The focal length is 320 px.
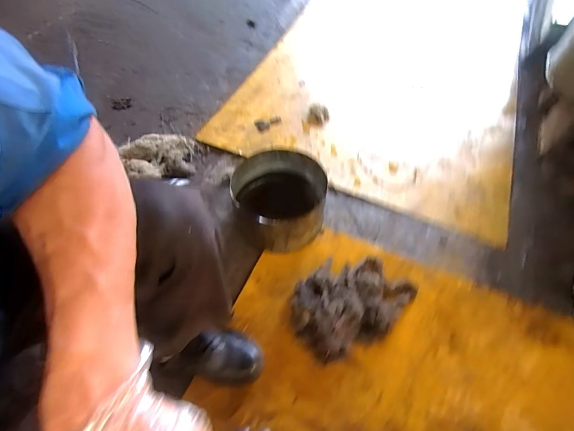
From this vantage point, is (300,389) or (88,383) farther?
(300,389)

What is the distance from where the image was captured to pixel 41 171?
0.250 metres

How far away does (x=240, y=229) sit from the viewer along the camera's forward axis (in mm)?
831

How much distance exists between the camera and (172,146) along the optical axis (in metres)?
0.982

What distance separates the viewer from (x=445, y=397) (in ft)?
2.235

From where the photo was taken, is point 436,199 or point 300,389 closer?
point 300,389

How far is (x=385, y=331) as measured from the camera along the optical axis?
0.716 meters

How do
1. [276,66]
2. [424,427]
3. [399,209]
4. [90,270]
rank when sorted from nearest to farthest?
[90,270]
[424,427]
[399,209]
[276,66]

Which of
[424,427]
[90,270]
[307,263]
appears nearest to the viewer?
[90,270]

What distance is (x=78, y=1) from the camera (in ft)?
4.197

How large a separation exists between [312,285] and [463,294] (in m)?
0.370

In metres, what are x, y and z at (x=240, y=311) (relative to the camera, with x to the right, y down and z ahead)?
(-0.109, 0.227, 0.763)

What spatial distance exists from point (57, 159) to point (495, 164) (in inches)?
44.42

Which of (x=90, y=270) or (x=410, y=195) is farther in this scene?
(x=410, y=195)

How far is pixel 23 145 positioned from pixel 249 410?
62.8 centimetres

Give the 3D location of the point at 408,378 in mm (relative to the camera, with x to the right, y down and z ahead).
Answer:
(267, 355, 699)

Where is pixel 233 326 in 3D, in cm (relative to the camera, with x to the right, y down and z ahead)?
(-12.2, 25.6, 74.2)

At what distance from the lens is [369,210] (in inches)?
36.63

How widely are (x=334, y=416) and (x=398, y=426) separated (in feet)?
0.430

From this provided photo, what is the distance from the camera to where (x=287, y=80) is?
1.212 metres

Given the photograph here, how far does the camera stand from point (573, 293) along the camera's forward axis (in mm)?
801

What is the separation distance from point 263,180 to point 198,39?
2.416ft

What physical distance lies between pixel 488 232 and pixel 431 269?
0.758 ft
